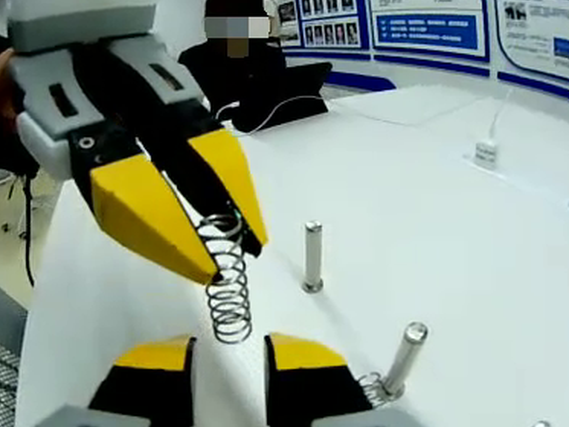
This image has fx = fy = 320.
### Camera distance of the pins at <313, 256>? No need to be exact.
roughly 23 cm

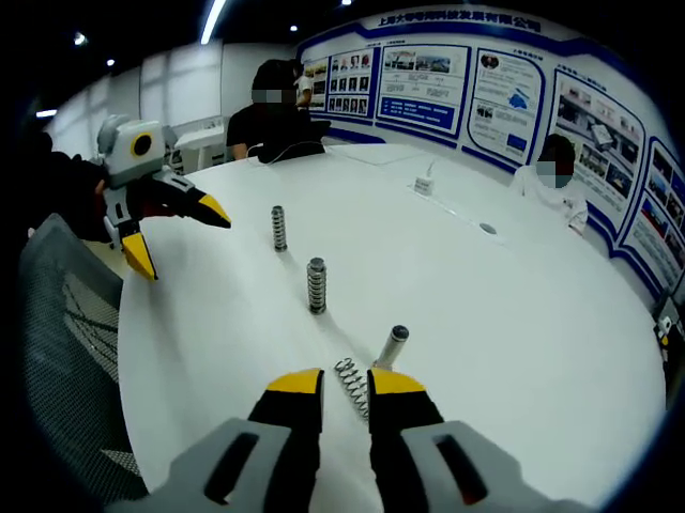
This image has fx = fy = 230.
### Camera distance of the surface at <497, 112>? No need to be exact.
roughly 130 cm

